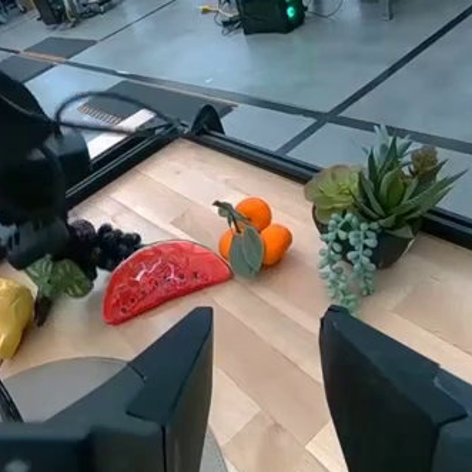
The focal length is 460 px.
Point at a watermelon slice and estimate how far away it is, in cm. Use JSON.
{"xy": [173, 268], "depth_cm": 51.4}
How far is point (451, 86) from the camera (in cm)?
234.1
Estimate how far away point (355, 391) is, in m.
0.084
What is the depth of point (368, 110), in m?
2.416
